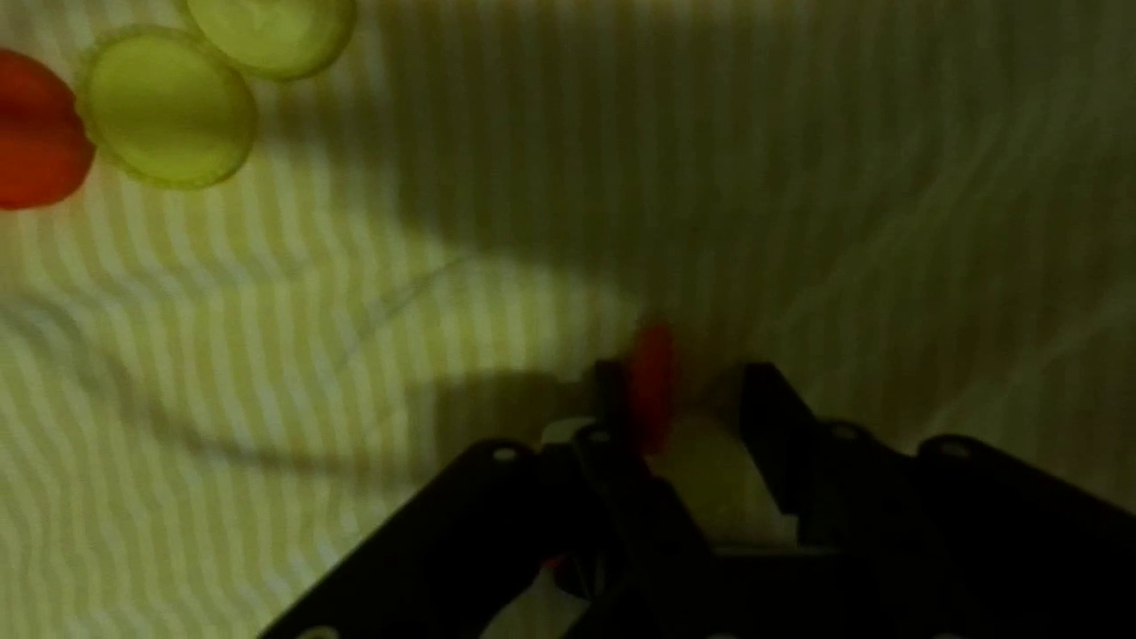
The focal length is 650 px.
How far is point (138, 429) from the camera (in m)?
0.16
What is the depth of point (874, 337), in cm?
16.2
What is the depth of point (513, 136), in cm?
14.0
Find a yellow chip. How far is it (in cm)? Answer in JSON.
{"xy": [167, 109], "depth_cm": 13.2}
